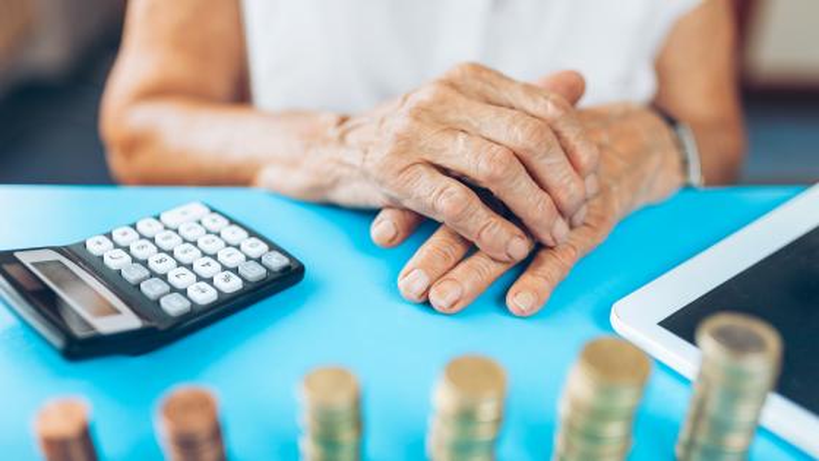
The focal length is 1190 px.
the silver bracelet depth value (centimetres):
65.9
extra depth of the spot at pixel (265, 38) over the calculator display screen at (75, 289) (centimetres):
27.3
nearest pick (the gold coin at (739, 341), the spot at pixel (8, 207)):
gold coin at (739, 341)
the spot at pixel (230, 174) depth (centimetres):
68.2
the spot at pixel (272, 70) camera distance (centimetres):
76.2
distance from the gold coin at (739, 341) to the spot at pixel (230, 174) (centimetres):
37.1
